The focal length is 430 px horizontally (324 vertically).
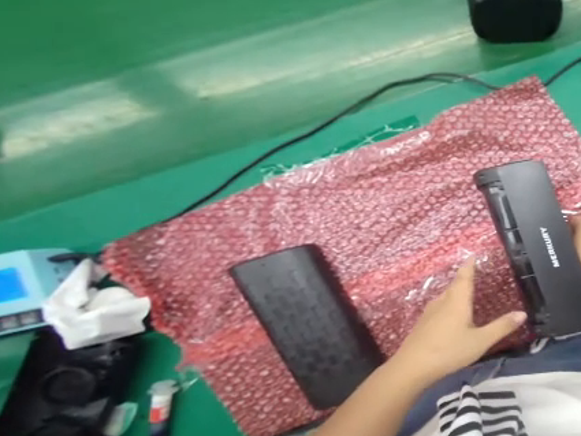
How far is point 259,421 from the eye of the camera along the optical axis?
581 mm

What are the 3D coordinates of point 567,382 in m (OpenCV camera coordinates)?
(0.193, 0.179, 0.294)

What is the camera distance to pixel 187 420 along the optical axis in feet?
2.031

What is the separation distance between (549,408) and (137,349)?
488 mm

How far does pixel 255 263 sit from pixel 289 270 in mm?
36

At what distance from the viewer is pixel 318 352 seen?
0.518 metres

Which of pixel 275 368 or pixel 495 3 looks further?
pixel 275 368

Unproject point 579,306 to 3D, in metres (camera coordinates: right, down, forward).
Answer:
(0.236, 0.112, 0.340)

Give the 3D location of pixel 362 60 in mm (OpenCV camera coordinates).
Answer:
(72, -239, 544)

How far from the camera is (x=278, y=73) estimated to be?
587mm

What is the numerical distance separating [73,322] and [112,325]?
0.093ft

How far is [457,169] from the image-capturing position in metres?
0.482

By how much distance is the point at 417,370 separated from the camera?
1.084 ft

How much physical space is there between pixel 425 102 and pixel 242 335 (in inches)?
15.95

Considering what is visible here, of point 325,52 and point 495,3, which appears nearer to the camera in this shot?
point 495,3

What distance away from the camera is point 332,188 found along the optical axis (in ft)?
1.779

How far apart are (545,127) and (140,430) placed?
645mm

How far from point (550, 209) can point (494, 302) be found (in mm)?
176

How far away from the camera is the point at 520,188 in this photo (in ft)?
1.185

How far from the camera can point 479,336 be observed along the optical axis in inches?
13.39
